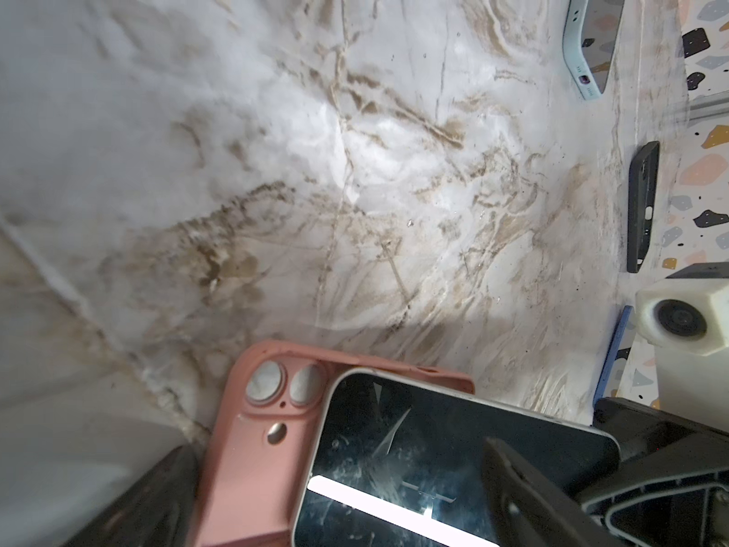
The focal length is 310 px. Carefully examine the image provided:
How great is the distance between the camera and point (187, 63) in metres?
0.082

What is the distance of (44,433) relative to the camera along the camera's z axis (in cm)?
6.7

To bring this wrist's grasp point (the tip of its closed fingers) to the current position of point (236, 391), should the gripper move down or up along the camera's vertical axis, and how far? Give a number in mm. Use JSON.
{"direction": "up", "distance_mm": 20}

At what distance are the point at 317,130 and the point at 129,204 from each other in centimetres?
6.4

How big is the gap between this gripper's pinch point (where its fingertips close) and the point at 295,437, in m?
0.022

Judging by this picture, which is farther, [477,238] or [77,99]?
[477,238]

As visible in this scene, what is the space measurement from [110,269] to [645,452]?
253mm

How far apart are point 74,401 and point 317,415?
7.2 cm

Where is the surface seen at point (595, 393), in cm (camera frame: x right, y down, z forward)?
(29.7, 14.6, 42.1)

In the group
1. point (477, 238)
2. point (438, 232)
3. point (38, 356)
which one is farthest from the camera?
point (477, 238)

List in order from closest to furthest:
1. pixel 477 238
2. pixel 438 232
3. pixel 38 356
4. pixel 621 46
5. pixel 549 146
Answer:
pixel 38 356, pixel 438 232, pixel 477 238, pixel 549 146, pixel 621 46

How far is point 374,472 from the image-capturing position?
0.115 meters

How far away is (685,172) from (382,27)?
32.46 inches

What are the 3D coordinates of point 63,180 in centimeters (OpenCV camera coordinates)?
(-7.0, -2.0, 6.6)

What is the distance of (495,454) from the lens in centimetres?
8.8

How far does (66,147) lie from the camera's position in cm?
6.6

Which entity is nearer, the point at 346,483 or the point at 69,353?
the point at 69,353

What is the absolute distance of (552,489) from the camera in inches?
2.90

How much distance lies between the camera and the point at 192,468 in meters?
0.086

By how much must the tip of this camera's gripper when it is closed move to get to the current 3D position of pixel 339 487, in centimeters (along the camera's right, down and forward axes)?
(-0.1, 1.9, 1.9)

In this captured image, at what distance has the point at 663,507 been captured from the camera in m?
0.163

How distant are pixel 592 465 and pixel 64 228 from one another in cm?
22.0

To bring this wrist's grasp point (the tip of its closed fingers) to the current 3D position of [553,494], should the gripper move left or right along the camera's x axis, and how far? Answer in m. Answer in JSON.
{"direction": "right", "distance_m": 0.052}

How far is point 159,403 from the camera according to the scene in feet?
0.273

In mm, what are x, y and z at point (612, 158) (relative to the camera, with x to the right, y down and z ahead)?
(254, -110, 349)

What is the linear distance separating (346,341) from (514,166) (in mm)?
159

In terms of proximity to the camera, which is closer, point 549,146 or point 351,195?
point 351,195
